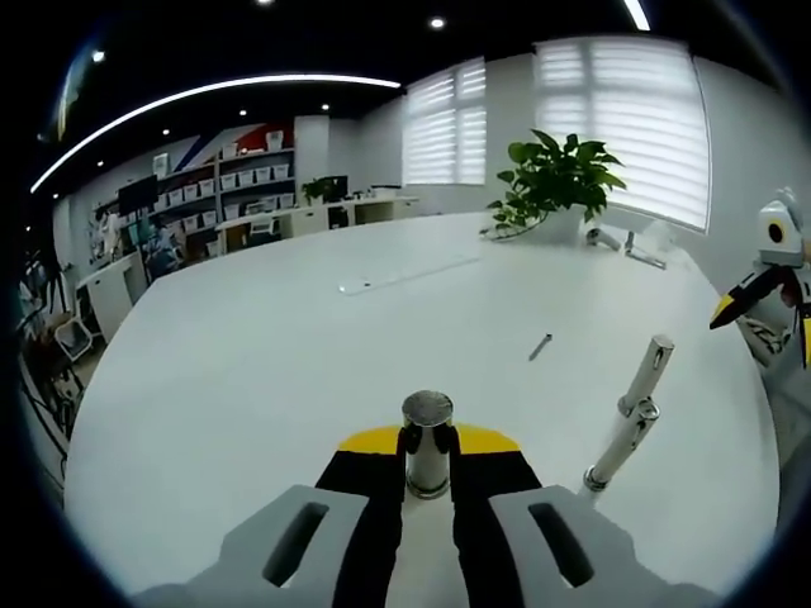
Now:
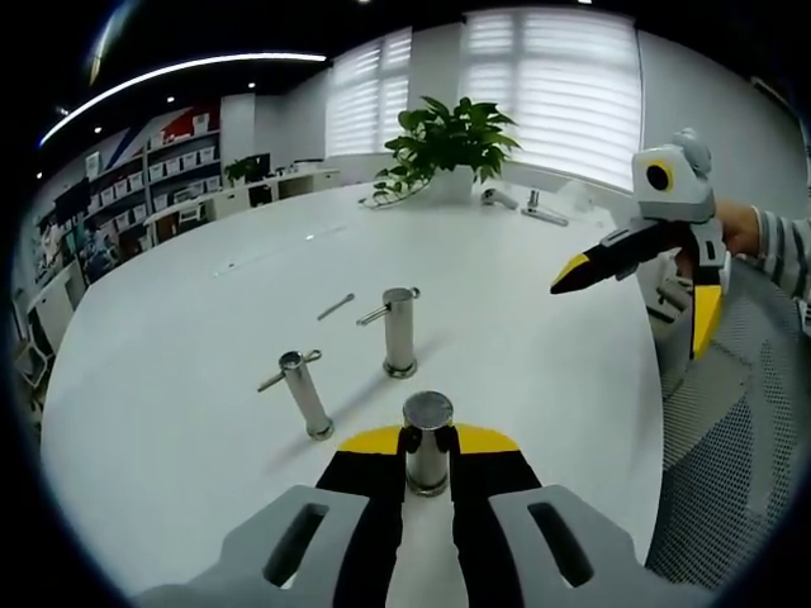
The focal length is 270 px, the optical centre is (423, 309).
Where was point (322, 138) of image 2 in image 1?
[399, 165]
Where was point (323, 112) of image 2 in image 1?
[399, 139]
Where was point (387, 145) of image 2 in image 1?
[500, 176]
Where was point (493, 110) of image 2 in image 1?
[601, 149]
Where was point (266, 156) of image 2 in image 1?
[344, 178]
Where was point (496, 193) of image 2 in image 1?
[600, 233]
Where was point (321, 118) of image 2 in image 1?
[397, 145]
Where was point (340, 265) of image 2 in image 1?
[508, 300]
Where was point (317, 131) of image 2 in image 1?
[393, 157]
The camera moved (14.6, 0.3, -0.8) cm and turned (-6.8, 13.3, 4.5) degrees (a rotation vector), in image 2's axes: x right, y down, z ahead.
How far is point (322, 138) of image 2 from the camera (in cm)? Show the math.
In image 1: (399, 165)
Lens distortion: too large to triangulate
Estimated depth ≈ 347.7 cm
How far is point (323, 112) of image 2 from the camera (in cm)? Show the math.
In image 1: (399, 139)
Lens distortion: too large to triangulate
Estimated depth ≈ 324.5 cm
